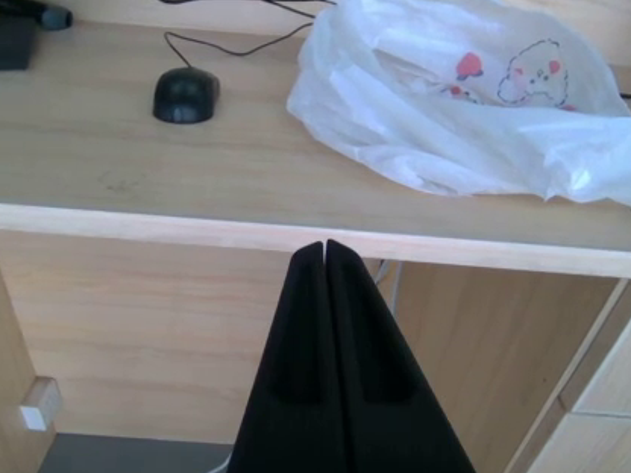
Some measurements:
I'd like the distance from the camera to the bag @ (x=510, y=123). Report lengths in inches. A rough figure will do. It's 10 in away.
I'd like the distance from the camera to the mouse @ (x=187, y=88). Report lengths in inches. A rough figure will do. It's 16 in away.
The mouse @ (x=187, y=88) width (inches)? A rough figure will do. My estimate is 2 in.
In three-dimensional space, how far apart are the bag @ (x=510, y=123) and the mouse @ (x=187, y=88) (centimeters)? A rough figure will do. Somewhere around 26 cm.
